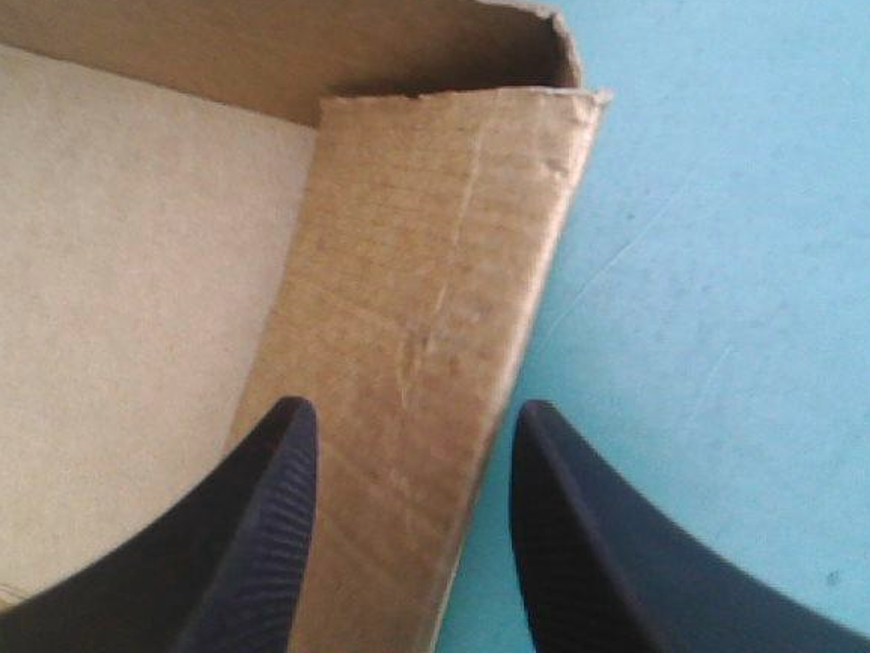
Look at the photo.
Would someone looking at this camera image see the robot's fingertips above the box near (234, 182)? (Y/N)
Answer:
N.
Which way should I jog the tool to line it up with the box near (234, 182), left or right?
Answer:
That's left.
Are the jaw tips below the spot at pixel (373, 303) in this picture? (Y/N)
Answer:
Y.
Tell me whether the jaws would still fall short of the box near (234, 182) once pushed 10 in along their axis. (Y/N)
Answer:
N.
